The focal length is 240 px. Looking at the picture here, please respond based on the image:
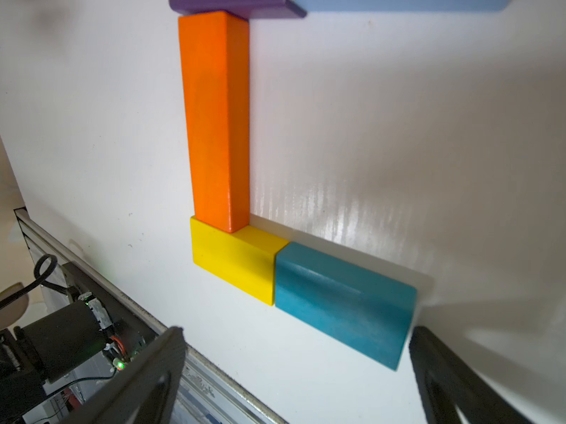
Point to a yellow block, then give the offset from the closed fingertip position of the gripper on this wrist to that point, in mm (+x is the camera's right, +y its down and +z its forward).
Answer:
[234, 264], offset (-30, -24, 34)

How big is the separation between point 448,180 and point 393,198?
1.9 centimetres

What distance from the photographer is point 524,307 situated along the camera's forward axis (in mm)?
78

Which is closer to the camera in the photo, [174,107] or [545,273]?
[545,273]

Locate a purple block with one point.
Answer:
(237,9)

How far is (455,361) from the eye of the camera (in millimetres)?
73

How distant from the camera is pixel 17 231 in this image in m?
0.475

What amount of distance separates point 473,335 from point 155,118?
19.0 cm

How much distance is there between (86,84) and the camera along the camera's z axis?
181mm

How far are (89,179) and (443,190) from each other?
27.0 cm

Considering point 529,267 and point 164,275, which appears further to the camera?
point 164,275

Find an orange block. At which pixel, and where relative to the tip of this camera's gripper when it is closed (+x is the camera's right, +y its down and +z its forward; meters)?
(215, 121), offset (-0.035, -0.088, 0.013)

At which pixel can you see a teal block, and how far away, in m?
(344, 304), 0.100 m

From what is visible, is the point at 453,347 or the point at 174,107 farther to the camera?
the point at 174,107

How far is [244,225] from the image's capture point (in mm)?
132

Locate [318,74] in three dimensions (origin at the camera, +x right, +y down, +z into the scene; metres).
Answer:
(0.014, -0.049, 0.090)

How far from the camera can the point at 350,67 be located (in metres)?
0.083

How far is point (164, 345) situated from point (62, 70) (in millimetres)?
225

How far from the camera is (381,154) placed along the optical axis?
0.288 feet

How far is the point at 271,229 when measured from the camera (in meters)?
0.127

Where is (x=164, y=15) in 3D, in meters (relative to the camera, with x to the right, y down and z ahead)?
(-0.060, -0.094, 0.122)
